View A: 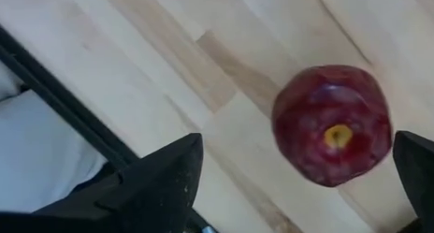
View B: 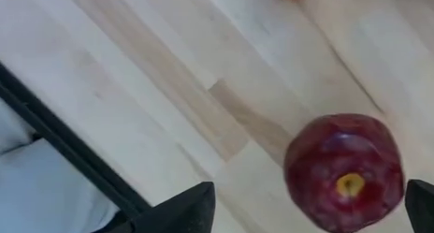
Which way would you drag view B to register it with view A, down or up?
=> Up
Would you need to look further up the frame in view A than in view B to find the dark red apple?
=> Yes
